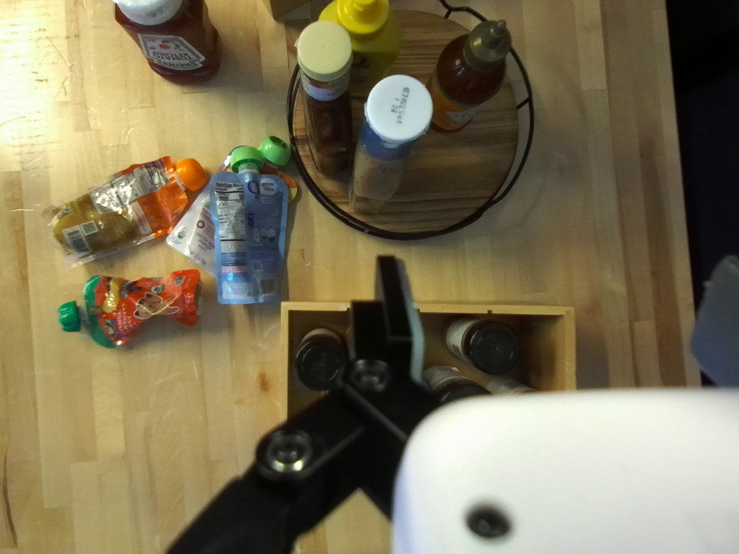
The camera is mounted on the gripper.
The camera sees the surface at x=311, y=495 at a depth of 103 millimeters.
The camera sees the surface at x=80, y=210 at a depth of 510 millimeters.
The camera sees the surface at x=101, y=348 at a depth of 536 millimeters.
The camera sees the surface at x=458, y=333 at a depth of 497 millimeters.
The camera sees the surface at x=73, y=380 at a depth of 533 millimeters.
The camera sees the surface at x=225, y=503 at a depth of 94 millimeters.
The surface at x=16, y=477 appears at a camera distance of 527 millimeters.
